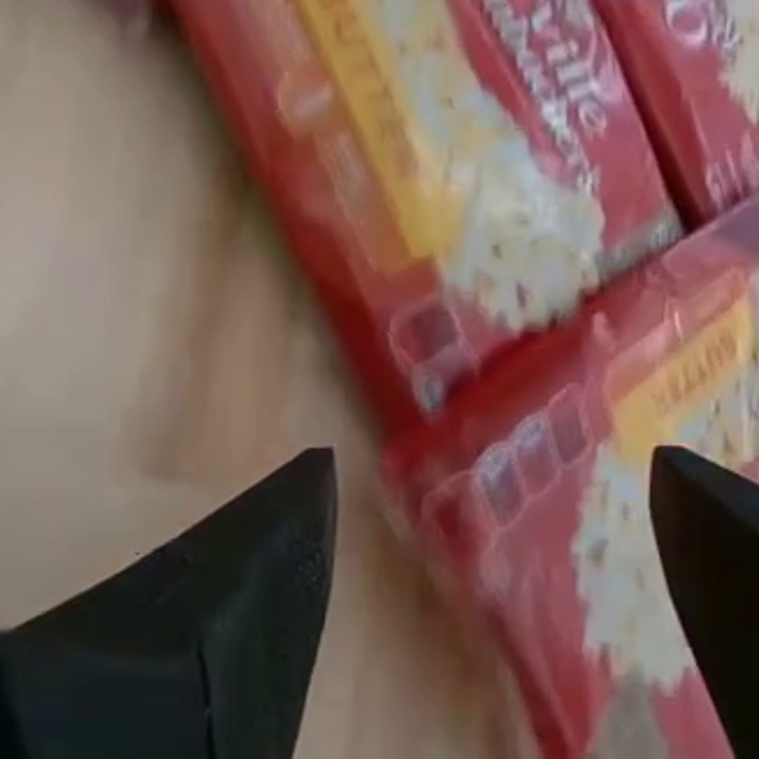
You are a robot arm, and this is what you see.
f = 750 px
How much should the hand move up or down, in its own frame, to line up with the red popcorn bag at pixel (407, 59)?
up by 2.2 inches
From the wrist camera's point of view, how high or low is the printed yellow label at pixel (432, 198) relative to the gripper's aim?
up by 1.3 inches
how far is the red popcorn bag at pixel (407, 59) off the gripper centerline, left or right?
left by 0.6 inches
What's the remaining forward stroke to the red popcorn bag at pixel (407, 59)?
2.1 inches
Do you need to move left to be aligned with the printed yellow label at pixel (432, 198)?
yes
